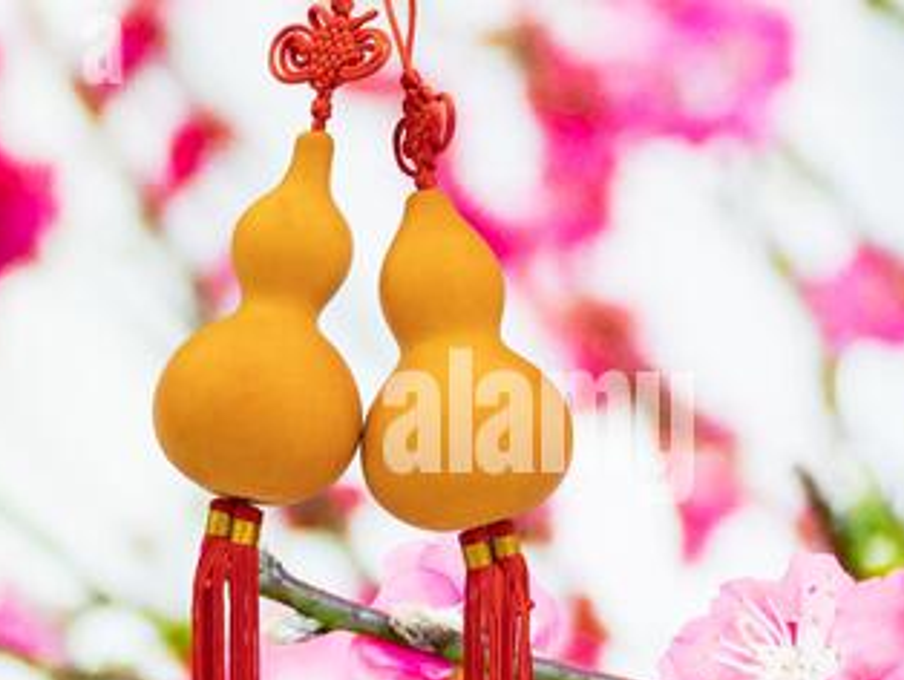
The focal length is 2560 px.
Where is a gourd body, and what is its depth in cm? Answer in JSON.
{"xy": [272, 355], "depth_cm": 33.3}
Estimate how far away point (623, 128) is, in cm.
39.2
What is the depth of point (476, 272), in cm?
34.2
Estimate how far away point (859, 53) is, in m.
0.39
